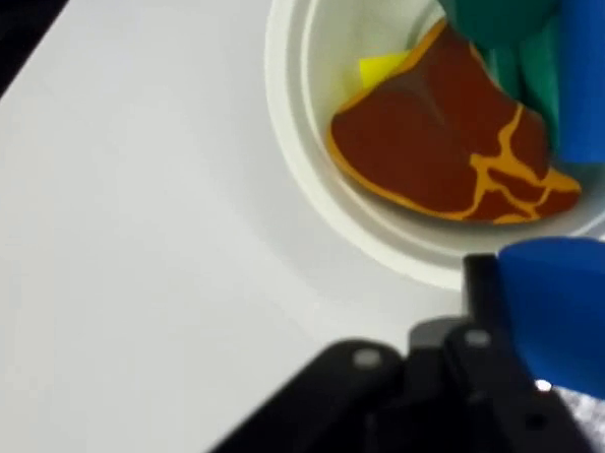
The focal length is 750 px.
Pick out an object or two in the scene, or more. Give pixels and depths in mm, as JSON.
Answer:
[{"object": "table", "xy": [83, 280], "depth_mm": 390}]

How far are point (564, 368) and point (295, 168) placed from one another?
15.0 centimetres

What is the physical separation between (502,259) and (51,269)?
291 millimetres

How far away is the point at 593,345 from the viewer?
0.479ft

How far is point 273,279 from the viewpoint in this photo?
35.7 centimetres

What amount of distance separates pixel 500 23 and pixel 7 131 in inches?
9.72

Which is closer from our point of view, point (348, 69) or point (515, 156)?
point (515, 156)

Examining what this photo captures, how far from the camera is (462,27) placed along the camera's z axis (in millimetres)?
247

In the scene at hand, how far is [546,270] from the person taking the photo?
0.490ft

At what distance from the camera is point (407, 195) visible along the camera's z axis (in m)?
0.271

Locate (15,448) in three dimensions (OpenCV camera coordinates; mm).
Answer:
(-149, 118, 429)

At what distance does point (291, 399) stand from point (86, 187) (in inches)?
11.33

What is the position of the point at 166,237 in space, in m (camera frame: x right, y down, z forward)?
(-0.063, 0.005, 0.370)

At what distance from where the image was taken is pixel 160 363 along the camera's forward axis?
0.388 metres

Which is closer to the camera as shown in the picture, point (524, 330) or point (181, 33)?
point (524, 330)

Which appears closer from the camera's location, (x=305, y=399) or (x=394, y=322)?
(x=305, y=399)

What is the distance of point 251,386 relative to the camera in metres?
0.374

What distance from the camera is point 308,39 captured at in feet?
0.893
